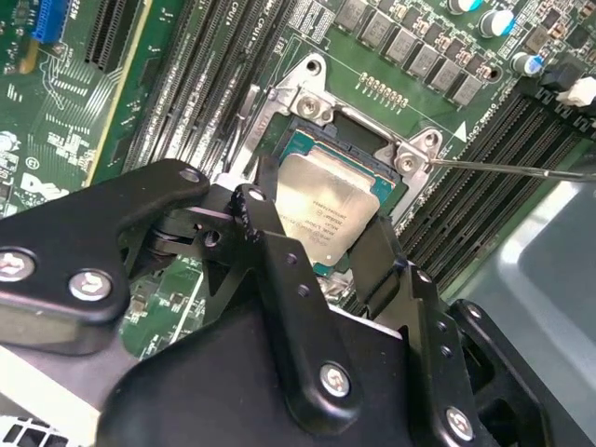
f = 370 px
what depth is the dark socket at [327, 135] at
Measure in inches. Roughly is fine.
Maybe 6in.

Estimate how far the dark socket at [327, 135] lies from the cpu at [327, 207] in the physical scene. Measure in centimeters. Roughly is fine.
Roughly 3cm in a straight line.

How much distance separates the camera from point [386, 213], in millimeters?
167mm or so.

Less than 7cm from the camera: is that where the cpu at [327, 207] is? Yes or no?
No.

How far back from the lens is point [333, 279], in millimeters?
Around 180mm.

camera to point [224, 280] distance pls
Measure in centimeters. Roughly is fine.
The camera is 10cm from point [224, 280].

